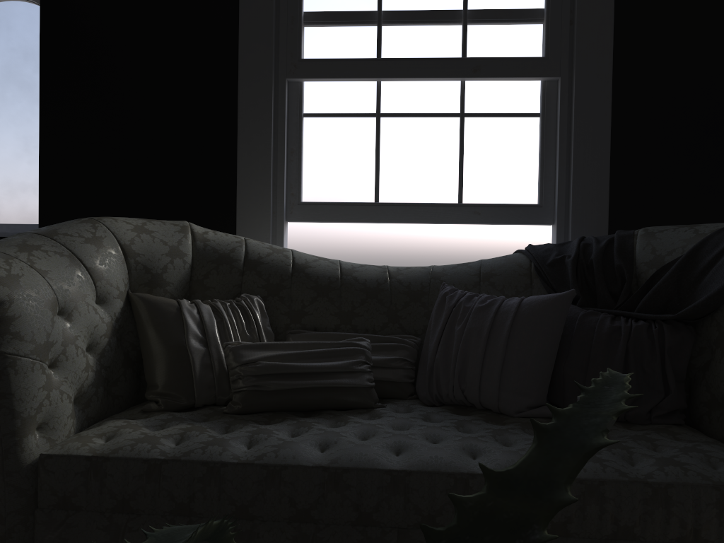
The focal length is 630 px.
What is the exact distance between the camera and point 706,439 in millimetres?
1900

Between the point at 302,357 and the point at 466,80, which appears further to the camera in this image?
the point at 466,80

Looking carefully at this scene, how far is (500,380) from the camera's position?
6.99ft

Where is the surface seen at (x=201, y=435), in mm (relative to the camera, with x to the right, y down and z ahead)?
(-468, 440, 1825)

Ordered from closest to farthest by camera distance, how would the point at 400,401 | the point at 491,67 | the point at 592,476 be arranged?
the point at 592,476
the point at 400,401
the point at 491,67

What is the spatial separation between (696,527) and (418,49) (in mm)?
2452

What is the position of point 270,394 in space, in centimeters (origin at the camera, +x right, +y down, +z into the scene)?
(-30, 36, 207)

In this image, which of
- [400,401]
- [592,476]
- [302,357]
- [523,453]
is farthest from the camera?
[400,401]

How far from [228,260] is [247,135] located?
2.85ft

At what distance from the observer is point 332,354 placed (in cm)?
220

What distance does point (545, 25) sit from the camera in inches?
121

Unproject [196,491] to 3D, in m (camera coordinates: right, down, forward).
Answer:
(-0.44, 0.55, 1.67)

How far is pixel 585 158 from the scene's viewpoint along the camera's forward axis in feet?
9.99

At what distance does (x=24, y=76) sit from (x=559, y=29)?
10.0 feet

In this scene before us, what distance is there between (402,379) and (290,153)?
1.46 meters

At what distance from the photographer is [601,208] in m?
3.05

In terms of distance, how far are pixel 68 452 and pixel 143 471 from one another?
8.8 inches

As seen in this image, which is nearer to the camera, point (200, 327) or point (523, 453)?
point (523, 453)

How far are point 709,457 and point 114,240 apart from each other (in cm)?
207

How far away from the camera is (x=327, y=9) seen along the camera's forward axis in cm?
318

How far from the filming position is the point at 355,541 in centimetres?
163

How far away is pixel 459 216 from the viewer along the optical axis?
3.18m

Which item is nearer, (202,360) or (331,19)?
(202,360)
